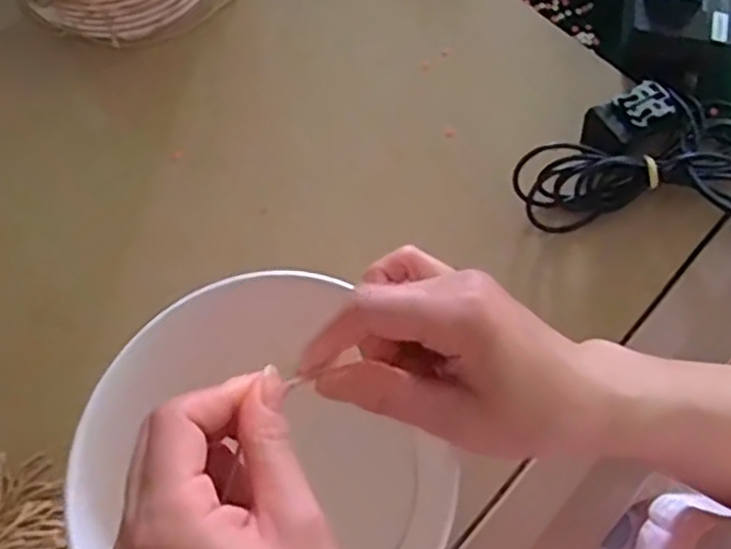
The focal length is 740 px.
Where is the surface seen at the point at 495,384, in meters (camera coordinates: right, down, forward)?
(0.050, 0.041, 0.286)

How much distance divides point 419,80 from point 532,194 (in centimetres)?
12.6

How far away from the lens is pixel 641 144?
0.476 metres

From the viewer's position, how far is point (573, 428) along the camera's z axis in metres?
0.303

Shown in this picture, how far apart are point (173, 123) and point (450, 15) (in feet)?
0.727

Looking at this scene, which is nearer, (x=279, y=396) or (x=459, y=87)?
(x=279, y=396)

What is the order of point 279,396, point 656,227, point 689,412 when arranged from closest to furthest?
point 279,396
point 689,412
point 656,227

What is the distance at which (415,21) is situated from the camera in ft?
1.815

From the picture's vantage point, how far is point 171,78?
548 mm

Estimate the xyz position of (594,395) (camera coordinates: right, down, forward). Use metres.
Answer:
(0.093, 0.048, 0.300)

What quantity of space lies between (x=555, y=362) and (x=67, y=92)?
41.8 cm

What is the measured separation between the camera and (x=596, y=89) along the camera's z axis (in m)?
0.518

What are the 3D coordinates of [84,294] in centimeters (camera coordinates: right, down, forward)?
(-18.0, 1.2, 50.0)

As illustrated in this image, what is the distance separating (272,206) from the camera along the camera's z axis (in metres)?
0.503

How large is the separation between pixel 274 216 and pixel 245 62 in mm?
137

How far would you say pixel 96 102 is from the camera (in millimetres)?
542

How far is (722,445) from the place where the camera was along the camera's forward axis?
13.19 inches

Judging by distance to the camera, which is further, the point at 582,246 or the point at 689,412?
the point at 582,246

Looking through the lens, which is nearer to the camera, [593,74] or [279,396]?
[279,396]

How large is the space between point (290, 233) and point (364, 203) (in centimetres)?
5.4

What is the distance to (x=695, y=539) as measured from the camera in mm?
381

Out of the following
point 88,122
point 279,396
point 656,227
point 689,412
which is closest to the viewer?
point 279,396

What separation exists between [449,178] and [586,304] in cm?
12.5
